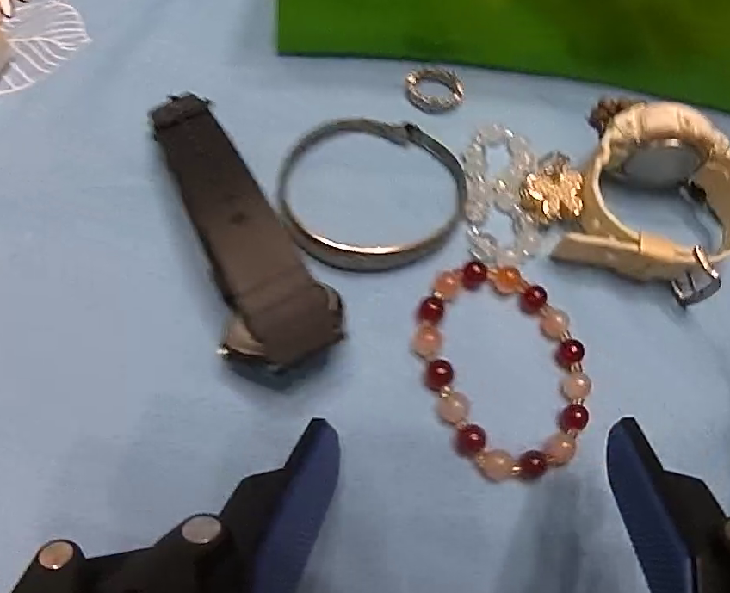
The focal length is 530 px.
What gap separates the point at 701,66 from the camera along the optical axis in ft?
0.615

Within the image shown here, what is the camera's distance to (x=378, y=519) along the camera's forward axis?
12.5 centimetres

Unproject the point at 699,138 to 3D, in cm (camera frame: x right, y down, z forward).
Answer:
(11.0, -5.4, 14.7)

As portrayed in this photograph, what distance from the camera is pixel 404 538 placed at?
123 mm

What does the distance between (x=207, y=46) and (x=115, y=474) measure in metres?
0.164

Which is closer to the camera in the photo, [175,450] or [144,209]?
[175,450]

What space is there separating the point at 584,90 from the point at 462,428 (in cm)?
16.0

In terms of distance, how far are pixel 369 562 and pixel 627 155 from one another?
15.2 cm

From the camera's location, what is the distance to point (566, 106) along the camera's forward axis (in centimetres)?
19.8

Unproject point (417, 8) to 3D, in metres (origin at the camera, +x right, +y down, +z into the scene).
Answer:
(0.016, -0.108, 0.177)

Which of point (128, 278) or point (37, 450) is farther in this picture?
point (128, 278)

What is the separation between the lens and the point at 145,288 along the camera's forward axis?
14.8cm

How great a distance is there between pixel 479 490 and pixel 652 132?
0.411ft

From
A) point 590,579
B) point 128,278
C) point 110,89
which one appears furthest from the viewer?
point 110,89

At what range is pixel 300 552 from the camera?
9.2 centimetres

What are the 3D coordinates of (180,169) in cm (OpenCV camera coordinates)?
(-5.1, -3.4, 13.5)

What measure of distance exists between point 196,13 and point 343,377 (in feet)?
0.584

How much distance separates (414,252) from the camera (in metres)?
0.154

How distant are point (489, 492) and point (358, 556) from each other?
0.038 m

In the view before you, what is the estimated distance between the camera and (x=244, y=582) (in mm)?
71

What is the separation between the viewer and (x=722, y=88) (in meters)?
0.197

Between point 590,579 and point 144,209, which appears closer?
point 590,579

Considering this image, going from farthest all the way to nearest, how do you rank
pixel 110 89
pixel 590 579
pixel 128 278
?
pixel 110 89, pixel 128 278, pixel 590 579
